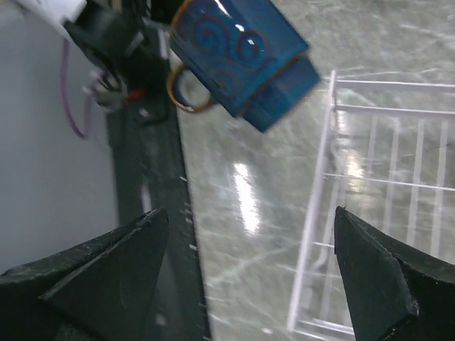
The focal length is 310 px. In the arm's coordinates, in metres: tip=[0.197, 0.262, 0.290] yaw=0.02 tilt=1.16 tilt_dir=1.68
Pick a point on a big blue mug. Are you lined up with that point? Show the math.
Big blue mug: at (231, 36)
Where the gripper would land if lowered straight down: (305, 246)
Error right in the image ≈ -0.010 m
Error up in the image ≈ 0.098 m
Image right, in the arm's axes = (cos(yaw), sin(yaw)) = (cos(0.02), sin(0.02)) = (1.000, 0.020)
Image up, in the arm's axes = (-sin(yaw), cos(yaw)) = (-0.020, 1.000)
Move = error right × image right + error up × image up = -0.010 × (1.000, 0.020) + 0.098 × (-0.020, 1.000) = (-0.012, 0.098) m
Target = tip + move = (0.197, 0.262) + (-0.012, 0.098) = (0.185, 0.360) m
Distance to move = √((-0.012)² + 0.098²) = 0.099 m
Lined up (within 0.02 m)? 0.099 ≥ 0.02, so no
